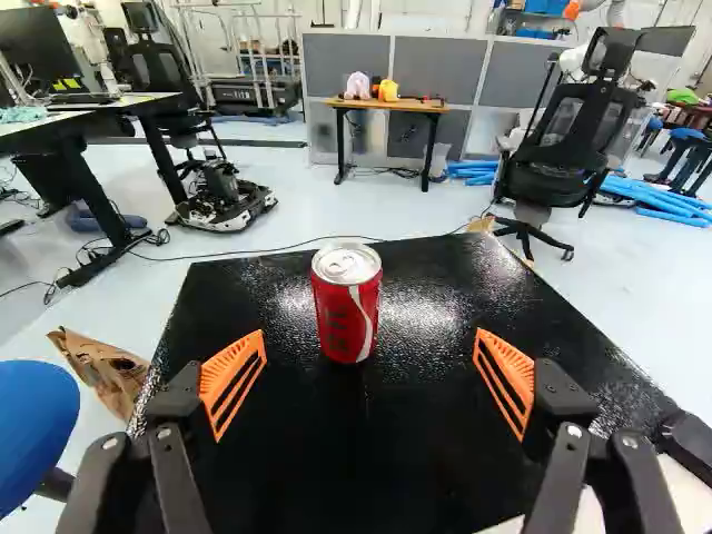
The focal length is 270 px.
1. Would the red drink can at pixel (347, 302) go between two walls 0.11 m apart? Return a boolean.
True
2. The red drink can at pixel (347, 302) is how far from the camera? Tell me briefly.
Depth: 0.21 m.
3. Kindly provide the distance between the black office chair at pixel (572, 144) and the small wooden table at pixel (383, 106). Answer in a sentence.
It comes to 1.39 m.
4. From where this photo was taken, how far away is the small wooden table at pixel (383, 106)? Tell me briefly.
Close to 2.11 m.
